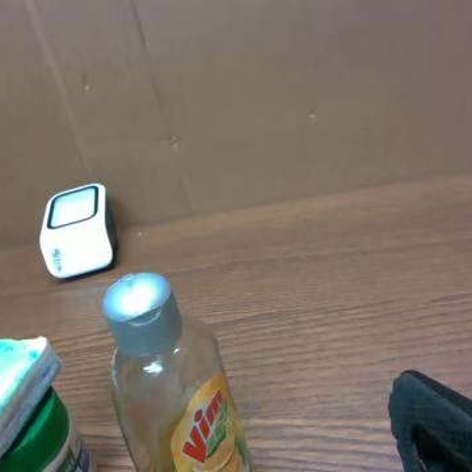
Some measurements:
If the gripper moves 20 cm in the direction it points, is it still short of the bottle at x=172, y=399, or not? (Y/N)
N

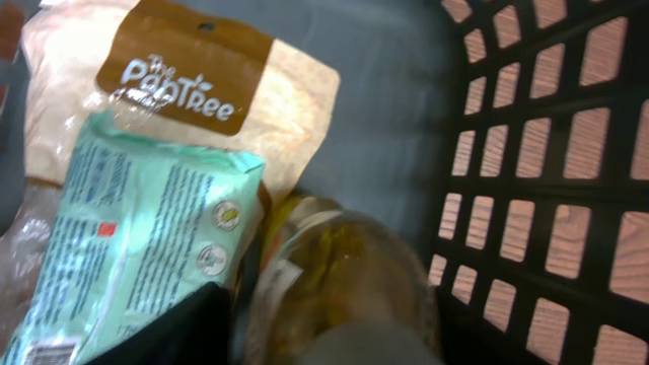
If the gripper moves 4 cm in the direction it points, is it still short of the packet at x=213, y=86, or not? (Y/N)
Y

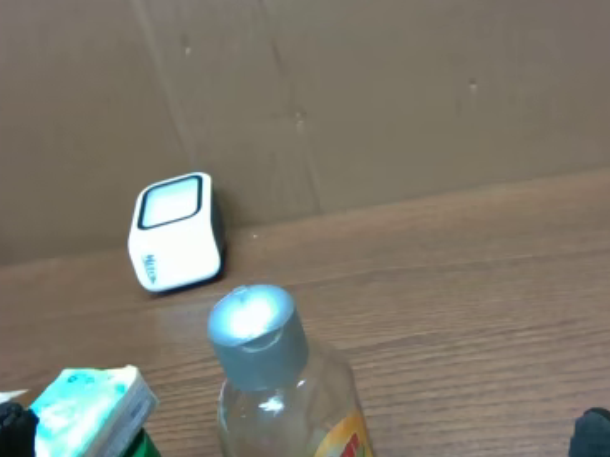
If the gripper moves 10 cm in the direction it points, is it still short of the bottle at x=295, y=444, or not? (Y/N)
N

